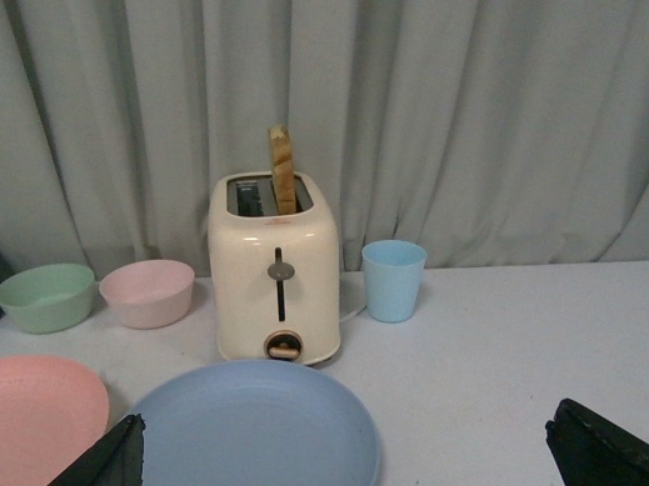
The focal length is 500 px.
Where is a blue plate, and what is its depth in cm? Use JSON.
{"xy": [263, 455], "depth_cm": 43.1}
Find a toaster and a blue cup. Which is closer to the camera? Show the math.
Toaster: at (274, 261), depth ≈ 46.4 cm
Blue cup: at (384, 305), depth ≈ 60.0 cm
Comparison: 46.4 < 60.0
Closer: toaster
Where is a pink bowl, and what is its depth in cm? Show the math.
Location: (131, 292)
Opposite edges: (101, 294), (190, 294)
Size in the image = 190 − 101 = 89 px
Physical size ≈ 11.2 cm
Depth = focal length × physical size ÷ size in the image = 500 × 11.2 ÷ 89 = 62.9 cm
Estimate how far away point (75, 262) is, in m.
0.70
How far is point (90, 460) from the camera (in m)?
0.08
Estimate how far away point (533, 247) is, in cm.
72.1
